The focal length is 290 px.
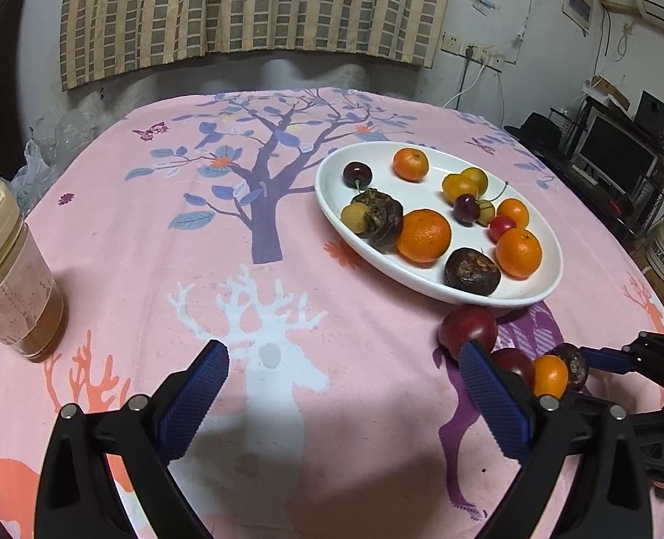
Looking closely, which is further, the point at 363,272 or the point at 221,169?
the point at 221,169

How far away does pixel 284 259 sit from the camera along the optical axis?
21.2cm

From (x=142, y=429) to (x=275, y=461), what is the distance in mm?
88

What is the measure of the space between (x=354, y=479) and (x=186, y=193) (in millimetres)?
282

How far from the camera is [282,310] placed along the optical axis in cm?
18.2

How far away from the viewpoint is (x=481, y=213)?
26.2 cm

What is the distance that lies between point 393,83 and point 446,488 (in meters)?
1.184

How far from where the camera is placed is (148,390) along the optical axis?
0.425ft

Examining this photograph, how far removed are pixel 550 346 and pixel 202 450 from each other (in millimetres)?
257

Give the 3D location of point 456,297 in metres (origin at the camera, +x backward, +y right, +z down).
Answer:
(-0.161, 0.075, 0.017)

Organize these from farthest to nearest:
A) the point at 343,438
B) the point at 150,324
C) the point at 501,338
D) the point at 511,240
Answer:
the point at 511,240
the point at 501,338
the point at 150,324
the point at 343,438

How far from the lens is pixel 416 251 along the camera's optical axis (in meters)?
0.200

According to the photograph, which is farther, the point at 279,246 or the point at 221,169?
the point at 221,169

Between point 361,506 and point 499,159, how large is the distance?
563 millimetres

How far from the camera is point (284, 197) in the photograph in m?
0.265

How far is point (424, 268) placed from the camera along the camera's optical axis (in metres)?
0.213

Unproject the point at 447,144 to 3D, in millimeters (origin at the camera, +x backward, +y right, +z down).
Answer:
(-444, 205, -223)

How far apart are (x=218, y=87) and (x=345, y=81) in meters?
0.472

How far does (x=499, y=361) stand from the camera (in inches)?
5.35

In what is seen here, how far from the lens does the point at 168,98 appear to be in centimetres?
78.8

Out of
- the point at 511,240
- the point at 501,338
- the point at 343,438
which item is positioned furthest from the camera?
the point at 511,240

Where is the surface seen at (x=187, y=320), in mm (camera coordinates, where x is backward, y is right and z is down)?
(-166, -94, 34)

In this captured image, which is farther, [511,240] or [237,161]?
[237,161]
